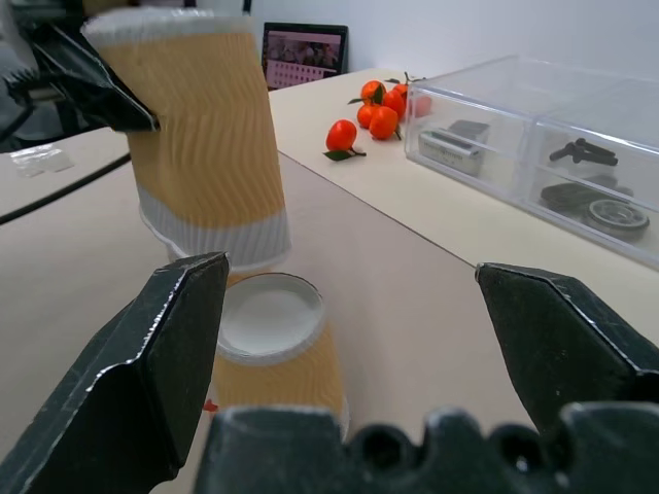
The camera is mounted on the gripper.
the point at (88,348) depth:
6cm
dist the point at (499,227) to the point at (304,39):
79cm
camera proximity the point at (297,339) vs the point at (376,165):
the point at (297,339)
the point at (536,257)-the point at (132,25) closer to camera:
the point at (132,25)
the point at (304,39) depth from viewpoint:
97cm
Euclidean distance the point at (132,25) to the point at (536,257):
33cm
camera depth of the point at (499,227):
38cm
